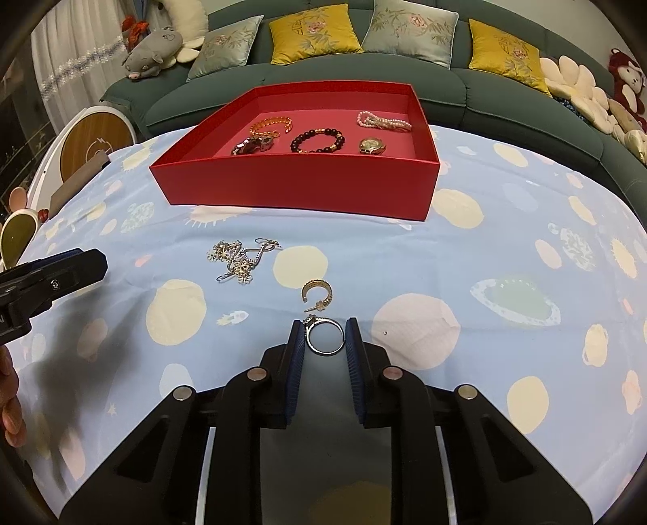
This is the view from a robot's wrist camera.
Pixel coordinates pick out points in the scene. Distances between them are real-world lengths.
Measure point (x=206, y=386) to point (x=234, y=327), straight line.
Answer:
About 1.5 in.
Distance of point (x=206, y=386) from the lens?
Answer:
About 4.4 in.
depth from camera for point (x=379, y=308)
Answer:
About 5.2 in.
